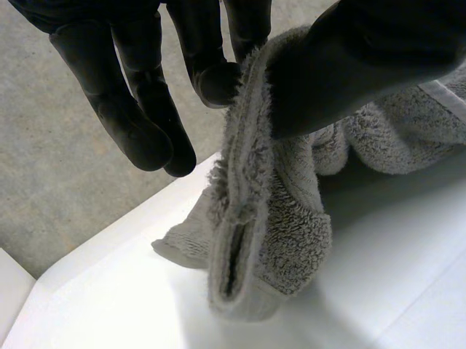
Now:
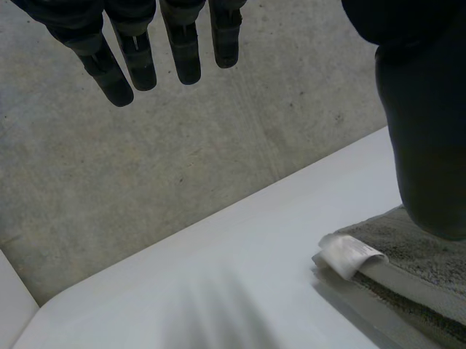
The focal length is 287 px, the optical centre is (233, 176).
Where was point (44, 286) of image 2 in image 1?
[36, 260]
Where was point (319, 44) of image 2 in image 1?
out of view
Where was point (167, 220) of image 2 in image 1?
[148, 180]
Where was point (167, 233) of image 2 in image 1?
[150, 193]
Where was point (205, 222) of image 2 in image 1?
[186, 176]
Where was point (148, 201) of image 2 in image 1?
[125, 164]
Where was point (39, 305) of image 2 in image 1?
[35, 278]
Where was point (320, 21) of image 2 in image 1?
out of view
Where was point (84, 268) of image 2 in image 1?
[74, 238]
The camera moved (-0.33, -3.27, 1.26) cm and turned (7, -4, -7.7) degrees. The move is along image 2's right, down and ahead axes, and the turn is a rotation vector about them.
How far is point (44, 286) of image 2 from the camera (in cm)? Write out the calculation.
In image 1: (36, 260)
Lens distortion: small
With the camera's turn undone = (36, 260) rotated by (-7, 4, 7.7) degrees = (46, 268)
Parallax in y = 268 − 286 = -18 px
Pixels from centre = 268 − 176 = 92 px
Depth = (focal length × move down − pixels from centre × move ahead) ÷ parallax = (287 × (-3.27) − 92 × 1.26) ÷ (-18) = (-938.49 − 115.92) ÷ (-18) = -1054.41 ÷ (-18) = 58.6 cm
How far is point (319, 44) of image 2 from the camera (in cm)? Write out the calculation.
In image 1: out of view, so can't triangulate
Depth ≈ 68.7 cm
